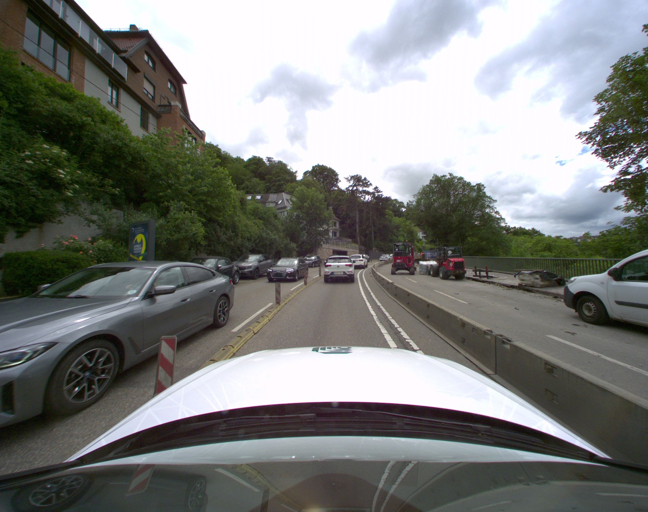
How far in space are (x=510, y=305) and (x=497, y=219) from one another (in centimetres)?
3450

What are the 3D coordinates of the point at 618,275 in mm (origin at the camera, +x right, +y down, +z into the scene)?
(5856, 416, 4897)

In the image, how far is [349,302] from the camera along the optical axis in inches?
317

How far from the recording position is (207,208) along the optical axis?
15396mm

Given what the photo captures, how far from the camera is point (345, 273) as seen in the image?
13183 mm

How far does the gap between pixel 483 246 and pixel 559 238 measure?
33818 mm

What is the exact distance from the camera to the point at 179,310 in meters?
3.92

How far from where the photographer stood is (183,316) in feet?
13.1

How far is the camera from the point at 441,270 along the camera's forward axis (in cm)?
1530

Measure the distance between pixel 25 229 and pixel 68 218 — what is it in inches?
85.9

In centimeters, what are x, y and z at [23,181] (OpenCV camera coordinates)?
(-1062, -250, 844)

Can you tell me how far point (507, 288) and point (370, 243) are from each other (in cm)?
5309

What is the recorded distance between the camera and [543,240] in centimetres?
5216

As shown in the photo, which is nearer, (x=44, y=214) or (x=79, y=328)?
(x=79, y=328)

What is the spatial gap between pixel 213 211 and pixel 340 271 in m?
8.94

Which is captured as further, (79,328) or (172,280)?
(172,280)

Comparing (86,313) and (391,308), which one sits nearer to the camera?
(86,313)

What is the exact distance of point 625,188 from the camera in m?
8.68

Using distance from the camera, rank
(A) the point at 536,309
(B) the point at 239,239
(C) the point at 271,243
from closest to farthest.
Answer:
1. (A) the point at 536,309
2. (B) the point at 239,239
3. (C) the point at 271,243

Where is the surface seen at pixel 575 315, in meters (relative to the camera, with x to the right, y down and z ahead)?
(6.07, 1.48, 5.95)

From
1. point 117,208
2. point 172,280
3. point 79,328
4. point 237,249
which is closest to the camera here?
point 79,328

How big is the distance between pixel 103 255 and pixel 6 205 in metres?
2.98

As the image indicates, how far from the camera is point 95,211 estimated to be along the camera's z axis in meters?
10.1
